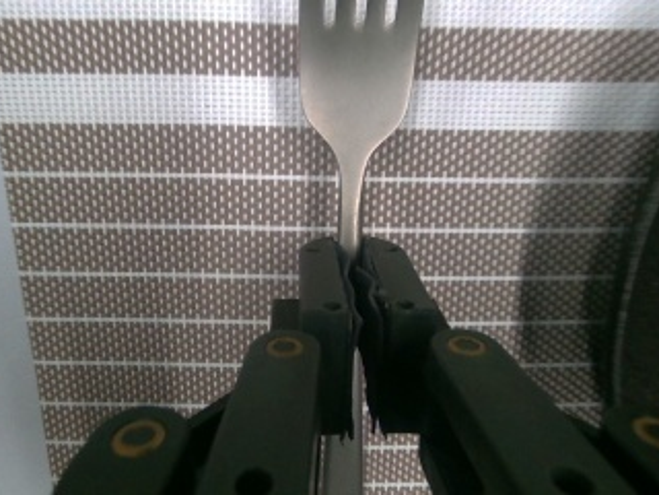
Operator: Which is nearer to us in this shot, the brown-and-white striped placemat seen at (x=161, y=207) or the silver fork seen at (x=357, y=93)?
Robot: The silver fork
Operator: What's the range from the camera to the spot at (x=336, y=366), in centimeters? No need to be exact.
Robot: 7cm
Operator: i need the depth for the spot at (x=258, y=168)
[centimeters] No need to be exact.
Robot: 11cm
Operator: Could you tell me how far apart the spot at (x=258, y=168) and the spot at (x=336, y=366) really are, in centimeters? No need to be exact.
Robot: 6cm
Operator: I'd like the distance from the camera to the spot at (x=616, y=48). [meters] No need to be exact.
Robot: 0.11m
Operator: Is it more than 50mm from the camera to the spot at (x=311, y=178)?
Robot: Yes
